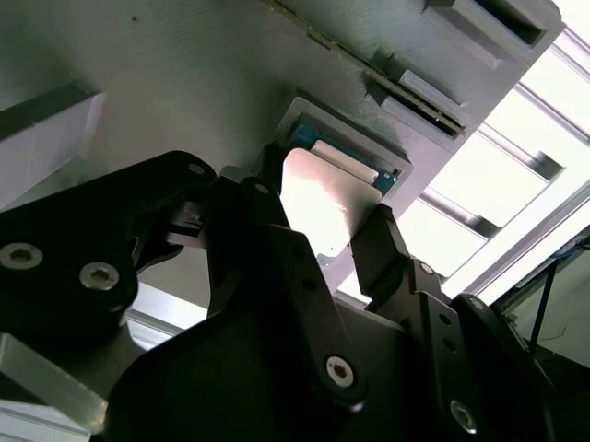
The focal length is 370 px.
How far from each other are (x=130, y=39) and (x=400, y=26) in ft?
0.33

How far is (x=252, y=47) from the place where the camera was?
0.14m

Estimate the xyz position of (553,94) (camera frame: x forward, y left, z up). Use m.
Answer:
(0.152, -0.109, 0.053)

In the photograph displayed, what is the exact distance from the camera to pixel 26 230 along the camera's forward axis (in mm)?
66

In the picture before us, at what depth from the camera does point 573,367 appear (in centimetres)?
131.8

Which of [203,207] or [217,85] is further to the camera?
[217,85]

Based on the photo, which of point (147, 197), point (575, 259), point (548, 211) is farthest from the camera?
point (575, 259)

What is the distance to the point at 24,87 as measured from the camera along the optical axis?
14.8cm

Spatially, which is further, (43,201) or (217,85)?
(217,85)

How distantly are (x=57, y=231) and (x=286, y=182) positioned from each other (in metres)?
0.09

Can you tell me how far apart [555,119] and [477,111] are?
1.51 inches

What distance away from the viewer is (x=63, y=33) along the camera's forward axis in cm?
13.6

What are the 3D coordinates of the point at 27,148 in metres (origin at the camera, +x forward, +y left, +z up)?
(0.116, 0.085, 0.023)

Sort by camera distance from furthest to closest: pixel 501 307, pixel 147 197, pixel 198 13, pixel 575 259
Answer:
pixel 501 307
pixel 575 259
pixel 198 13
pixel 147 197

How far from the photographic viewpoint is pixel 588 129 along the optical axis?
160 mm

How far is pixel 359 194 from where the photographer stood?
0.492 ft

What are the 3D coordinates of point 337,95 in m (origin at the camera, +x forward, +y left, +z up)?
(0.147, -0.018, 0.050)

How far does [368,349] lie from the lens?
8.1cm

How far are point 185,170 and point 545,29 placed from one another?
11.9 centimetres

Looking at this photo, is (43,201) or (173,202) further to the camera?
(173,202)

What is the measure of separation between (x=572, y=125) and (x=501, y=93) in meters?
0.04

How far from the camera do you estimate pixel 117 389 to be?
2.14 inches

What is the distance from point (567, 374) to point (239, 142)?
1689 millimetres
